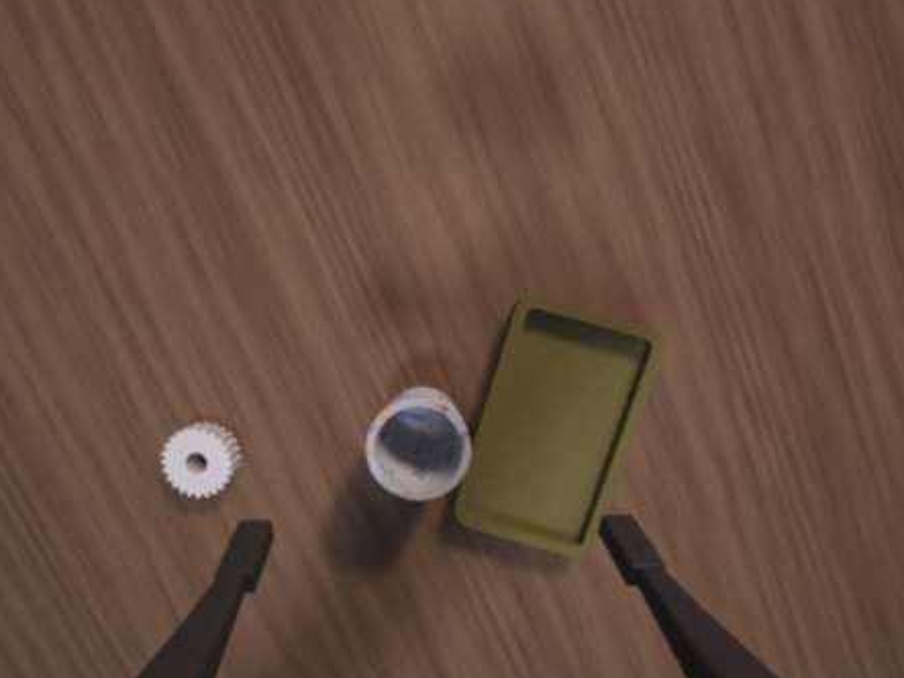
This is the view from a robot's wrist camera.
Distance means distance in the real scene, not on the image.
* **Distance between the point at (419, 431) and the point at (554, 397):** 8 cm
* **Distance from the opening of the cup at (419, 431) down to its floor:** 5 cm
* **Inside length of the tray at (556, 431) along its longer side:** 13 cm
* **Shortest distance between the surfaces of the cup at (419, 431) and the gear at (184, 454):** 9 cm
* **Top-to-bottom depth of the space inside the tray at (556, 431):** 1 cm
